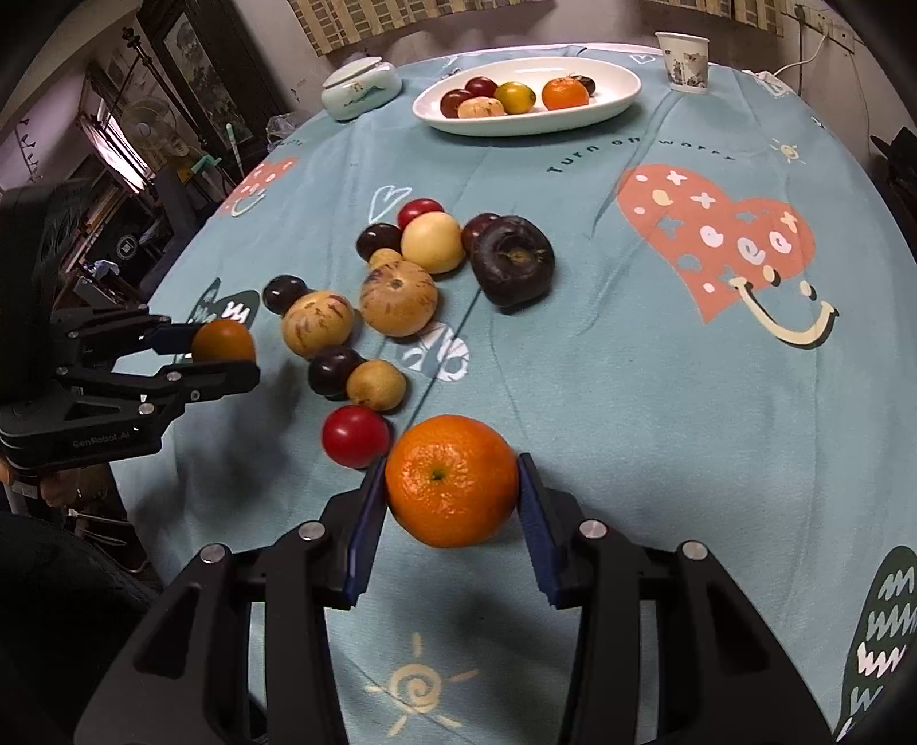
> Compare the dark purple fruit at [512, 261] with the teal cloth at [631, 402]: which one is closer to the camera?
The teal cloth.
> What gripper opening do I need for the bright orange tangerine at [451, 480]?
40 mm.
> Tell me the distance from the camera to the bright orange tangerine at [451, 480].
95 mm.
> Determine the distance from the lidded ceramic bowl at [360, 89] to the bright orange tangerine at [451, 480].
567 mm.
